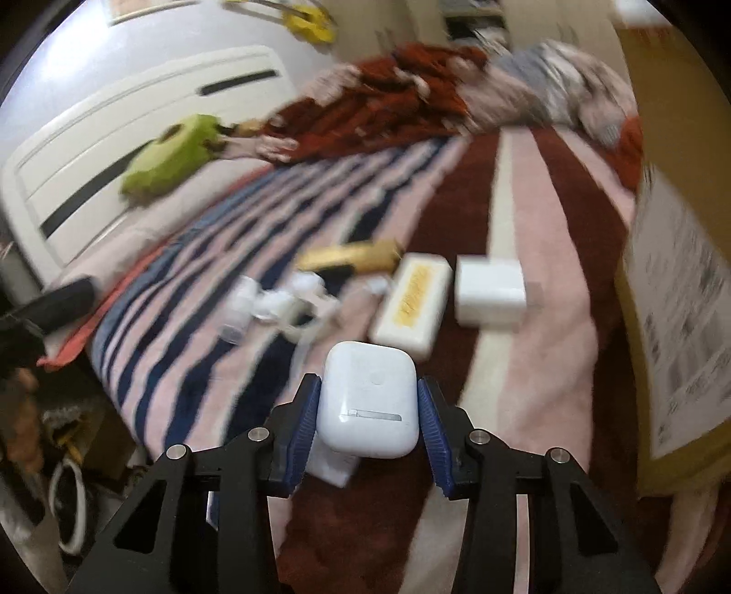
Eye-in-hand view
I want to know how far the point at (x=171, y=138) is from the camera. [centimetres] 51 centimetres.
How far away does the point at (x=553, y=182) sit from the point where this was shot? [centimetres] 27 centimetres.
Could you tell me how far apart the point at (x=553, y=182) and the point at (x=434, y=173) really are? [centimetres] 17 centimetres.
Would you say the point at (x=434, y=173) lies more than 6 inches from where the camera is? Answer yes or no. Yes.
